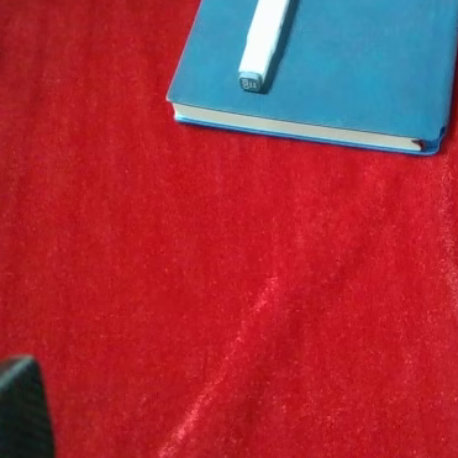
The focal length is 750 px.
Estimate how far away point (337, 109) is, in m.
0.421
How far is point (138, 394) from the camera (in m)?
0.354
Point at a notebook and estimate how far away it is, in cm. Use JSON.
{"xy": [363, 70], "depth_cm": 43.4}
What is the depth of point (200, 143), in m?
0.428
